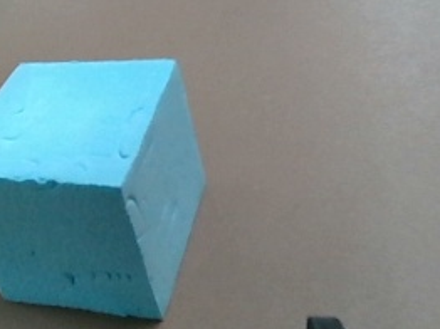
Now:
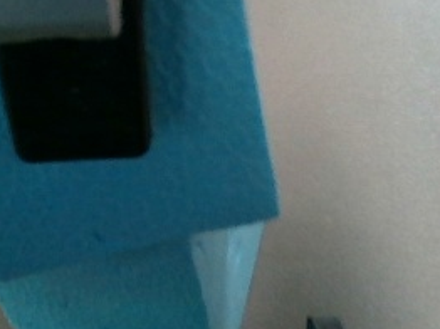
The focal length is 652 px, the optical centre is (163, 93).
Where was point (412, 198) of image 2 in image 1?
[328, 168]
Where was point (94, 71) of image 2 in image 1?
moved
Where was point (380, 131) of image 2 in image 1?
[308, 113]
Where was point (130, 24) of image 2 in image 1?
moved
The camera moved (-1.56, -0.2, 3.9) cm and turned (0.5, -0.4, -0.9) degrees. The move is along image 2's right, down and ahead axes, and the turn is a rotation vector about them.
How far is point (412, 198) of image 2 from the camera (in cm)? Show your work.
Match in image 1: (328, 168)
Lens distortion: small
Corrected for the turn = (328, 168) rotated by (-0.5, 0.4, 0.9) degrees = (332, 177)
Disparity in x = 332 − 412 = -80 px
Pixels from centre = 332 − 163 = 169 px
Depth = (focal length × move right − pixels from centre × move ahead) ÷ disparity = (652 × (-1.56) − 169 × 3.9) ÷ (-80) = (-1017.12 − 659.1) ÷ (-80) = -1676.22 ÷ (-80) = 21.0 cm
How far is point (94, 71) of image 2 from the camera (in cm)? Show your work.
Match in image 1: it moved, so can't triangulate
Depth ≈ 9.3 cm
